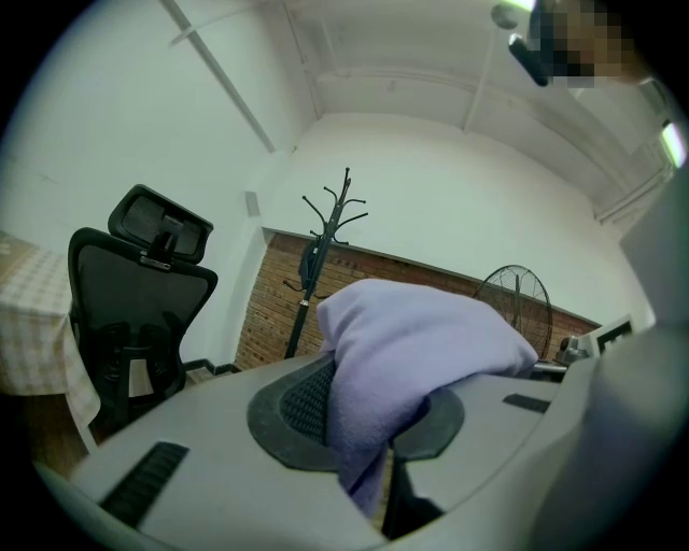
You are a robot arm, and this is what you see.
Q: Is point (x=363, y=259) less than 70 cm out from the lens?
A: no
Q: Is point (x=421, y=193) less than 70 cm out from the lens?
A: no
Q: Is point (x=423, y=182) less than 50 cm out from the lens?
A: no
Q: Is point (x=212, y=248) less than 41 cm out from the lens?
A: no
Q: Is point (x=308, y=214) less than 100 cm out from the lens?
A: no
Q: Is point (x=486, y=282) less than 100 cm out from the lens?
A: yes
